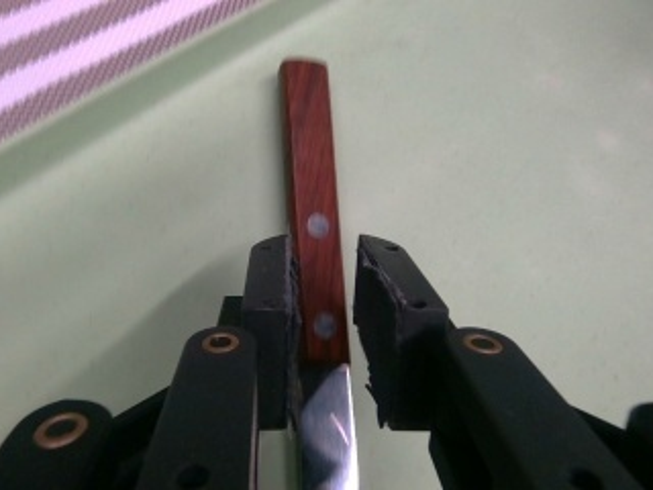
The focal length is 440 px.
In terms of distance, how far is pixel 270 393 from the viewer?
0.238ft

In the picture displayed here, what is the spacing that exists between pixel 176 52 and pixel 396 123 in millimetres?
78

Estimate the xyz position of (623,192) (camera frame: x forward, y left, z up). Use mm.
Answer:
(175, -110, 19)

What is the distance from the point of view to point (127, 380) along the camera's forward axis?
0.105 meters

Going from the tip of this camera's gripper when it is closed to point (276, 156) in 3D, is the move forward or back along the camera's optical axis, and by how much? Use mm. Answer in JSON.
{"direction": "forward", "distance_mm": 28}

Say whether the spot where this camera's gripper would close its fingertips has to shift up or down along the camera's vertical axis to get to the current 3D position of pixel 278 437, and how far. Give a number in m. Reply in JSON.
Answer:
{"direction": "down", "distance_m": 0.033}

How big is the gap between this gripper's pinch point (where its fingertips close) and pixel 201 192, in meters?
0.046

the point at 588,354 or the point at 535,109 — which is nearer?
the point at 588,354

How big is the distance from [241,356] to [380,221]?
0.287 ft

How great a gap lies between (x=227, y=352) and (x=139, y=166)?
0.086 meters

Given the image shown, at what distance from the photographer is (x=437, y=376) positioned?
0.235 ft

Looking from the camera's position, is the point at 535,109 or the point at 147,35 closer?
the point at 147,35

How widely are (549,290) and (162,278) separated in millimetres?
120

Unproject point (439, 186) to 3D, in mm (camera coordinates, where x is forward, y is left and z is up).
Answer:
(154, -38, 20)

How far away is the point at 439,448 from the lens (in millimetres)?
70

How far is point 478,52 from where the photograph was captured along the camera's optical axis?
18.7 centimetres

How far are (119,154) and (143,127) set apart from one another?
0.012 m

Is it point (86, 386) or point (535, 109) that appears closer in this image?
point (86, 386)

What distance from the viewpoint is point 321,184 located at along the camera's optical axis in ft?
0.367

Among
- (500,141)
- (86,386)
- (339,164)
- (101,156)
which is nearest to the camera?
(86,386)

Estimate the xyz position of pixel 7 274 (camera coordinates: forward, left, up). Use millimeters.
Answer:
(107, 83, -8)

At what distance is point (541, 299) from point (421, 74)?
0.303ft

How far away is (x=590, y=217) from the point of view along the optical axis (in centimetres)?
16.5

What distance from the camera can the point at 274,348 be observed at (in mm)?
72

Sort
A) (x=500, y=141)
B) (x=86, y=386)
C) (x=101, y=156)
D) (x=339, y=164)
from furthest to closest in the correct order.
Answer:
(x=500, y=141)
(x=339, y=164)
(x=101, y=156)
(x=86, y=386)

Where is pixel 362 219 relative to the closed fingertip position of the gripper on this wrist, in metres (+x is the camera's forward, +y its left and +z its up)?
(0.027, -0.012, 0.016)

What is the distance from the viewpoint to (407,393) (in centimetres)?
7.4
